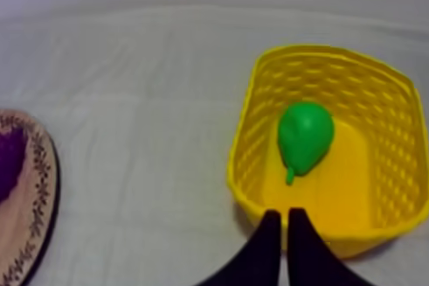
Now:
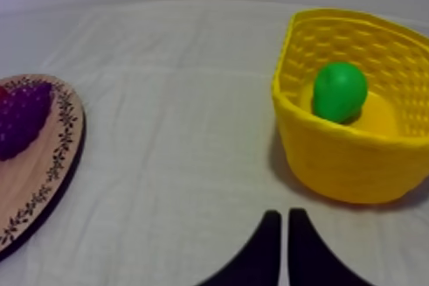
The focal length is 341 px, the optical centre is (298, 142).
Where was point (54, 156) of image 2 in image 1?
[34, 210]
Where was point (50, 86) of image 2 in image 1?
[22, 125]
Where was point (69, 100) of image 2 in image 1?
[41, 143]
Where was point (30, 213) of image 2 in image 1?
[20, 271]
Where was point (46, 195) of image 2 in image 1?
[32, 253]
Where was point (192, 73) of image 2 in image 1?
[161, 104]
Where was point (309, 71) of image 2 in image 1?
[279, 105]
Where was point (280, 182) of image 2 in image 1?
[243, 236]
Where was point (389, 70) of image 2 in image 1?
[364, 103]
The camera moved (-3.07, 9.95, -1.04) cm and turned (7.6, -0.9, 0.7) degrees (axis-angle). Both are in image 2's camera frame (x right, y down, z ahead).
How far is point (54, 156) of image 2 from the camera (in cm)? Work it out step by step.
Same point in image 1: (34, 210)
Lens distortion: too large to triangulate
Depth ≈ 28.4 cm
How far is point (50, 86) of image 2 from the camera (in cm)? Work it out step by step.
Same point in image 1: (22, 125)
Lens distortion: too large to triangulate
Depth ≈ 33.1 cm
